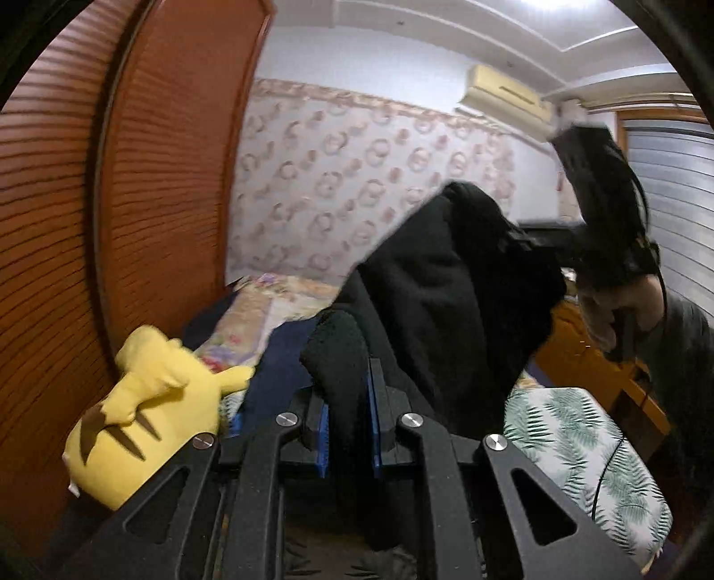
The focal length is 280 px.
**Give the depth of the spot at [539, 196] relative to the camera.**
1.80 meters or so.

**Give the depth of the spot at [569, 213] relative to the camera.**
1.56 meters or so.

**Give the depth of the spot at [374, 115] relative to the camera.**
1.61 meters or so.

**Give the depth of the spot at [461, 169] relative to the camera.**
1.76 meters or so.

